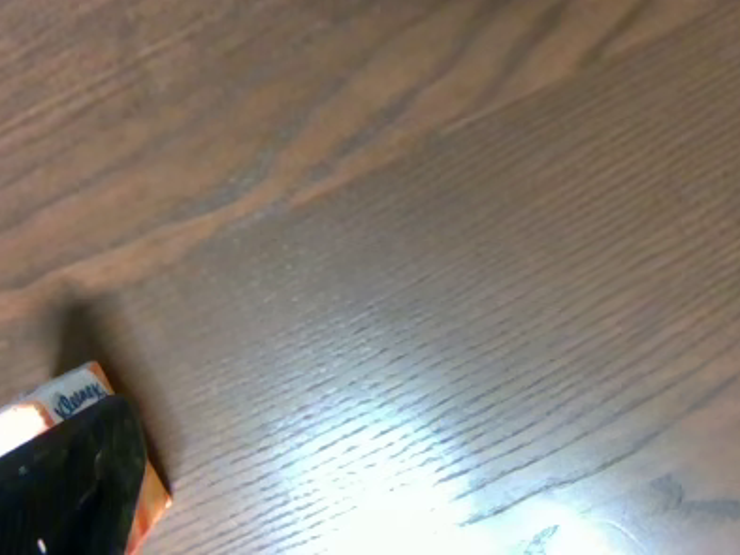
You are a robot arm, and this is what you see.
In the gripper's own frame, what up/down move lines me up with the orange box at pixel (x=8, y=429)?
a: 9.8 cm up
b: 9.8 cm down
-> b
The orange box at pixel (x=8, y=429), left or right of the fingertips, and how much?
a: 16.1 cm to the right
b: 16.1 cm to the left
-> b
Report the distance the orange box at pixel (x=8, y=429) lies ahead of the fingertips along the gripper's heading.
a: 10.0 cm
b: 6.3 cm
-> a
